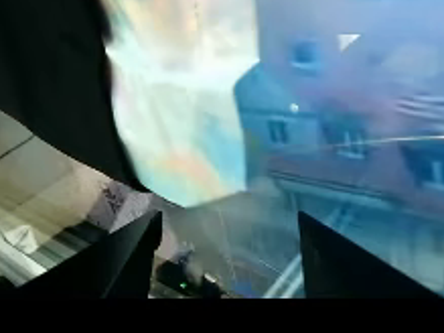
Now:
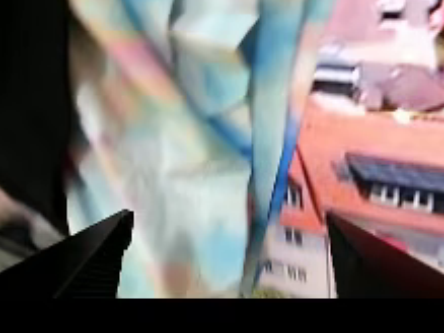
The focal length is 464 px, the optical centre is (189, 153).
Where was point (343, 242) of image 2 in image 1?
on the gripper
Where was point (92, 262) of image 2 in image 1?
on the gripper
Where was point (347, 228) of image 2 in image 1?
on the gripper
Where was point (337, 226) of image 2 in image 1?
on the gripper
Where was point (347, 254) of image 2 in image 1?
on the gripper
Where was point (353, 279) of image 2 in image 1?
on the gripper
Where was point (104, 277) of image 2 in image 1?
on the gripper
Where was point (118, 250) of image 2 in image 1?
on the gripper
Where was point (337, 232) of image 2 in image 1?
on the gripper
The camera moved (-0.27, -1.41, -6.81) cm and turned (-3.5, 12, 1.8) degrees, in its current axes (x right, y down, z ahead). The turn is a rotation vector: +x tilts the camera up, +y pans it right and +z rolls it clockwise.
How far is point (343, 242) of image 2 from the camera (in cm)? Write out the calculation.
Match in image 1: it moves with the camera, so can't triangulate
Depth by eye: about 14.5 cm
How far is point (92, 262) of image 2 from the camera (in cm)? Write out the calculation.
Match in image 1: it moves with the camera, so can't triangulate
Depth by eye: about 13.1 cm
